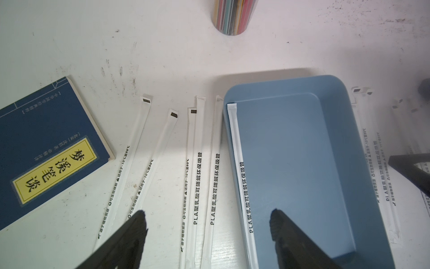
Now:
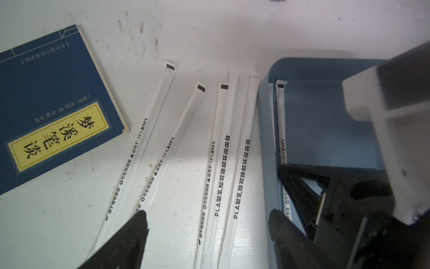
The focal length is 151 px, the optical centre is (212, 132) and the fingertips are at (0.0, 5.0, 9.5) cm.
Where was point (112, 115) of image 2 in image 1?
[99, 147]
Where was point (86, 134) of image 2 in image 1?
[77, 166]
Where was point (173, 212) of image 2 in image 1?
[157, 225]
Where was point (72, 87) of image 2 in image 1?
[64, 128]
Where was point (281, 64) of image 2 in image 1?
[234, 90]
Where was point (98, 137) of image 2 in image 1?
[88, 167]
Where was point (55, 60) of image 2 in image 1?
[49, 108]
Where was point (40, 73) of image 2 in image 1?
[37, 119]
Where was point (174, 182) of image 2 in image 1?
[156, 198]
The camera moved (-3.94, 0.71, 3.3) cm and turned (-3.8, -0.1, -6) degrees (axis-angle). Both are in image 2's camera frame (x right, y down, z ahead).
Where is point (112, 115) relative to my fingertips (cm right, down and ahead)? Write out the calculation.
Same point in image 1: (99, 147)
Lens distortion: small
Corrected for the turn = (99, 147) rotated by (3.8, 0.1, 6) degrees = (99, 125)
Shift in x = 99 − 112 = -13 px
Pixels from centre = 99 − 212 = -113 px
Depth = (focal length × move right − pixels from centre × move ahead) ÷ shift = (151 × (-3.94) − (-113) × 3.3) ÷ (-13) = (-594.94 − (-372.9)) ÷ (-13) = -222.04 ÷ (-13) = 17.1 cm
Right of the camera = (x − centre x) × depth ÷ focal length = (112 − 212) × 17.1 ÷ 151 = -11.3 cm
Down from the camera = (y − centre y) × depth ÷ focal length = (115 − 132) × 17.1 ÷ 151 = -1.9 cm
From the fingertips = (right, down, depth) − fingertips = (-11.3, -1.9, 17.1) − (0.0, 5.0, 9.5) = (-11.3, -6.9, 7.6) cm
If I closed now, would that point be between the fingertips? no
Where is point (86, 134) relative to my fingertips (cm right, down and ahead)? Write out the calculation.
Same point in image 1: (77, 166)
Lens distortion: small, but non-square pixels can throw off triangulation
Estimated depth ≈ 16.1 cm
Right of the camera ≈ -13.6 cm
Down from the camera ≈ 0.2 cm
From the fingertips = (right, down, depth) − fingertips = (-13.6, 0.2, 16.1) − (0.0, 5.0, 9.5) = (-13.6, -4.8, 6.6) cm
If I closed now, would that point be between the fingertips? no
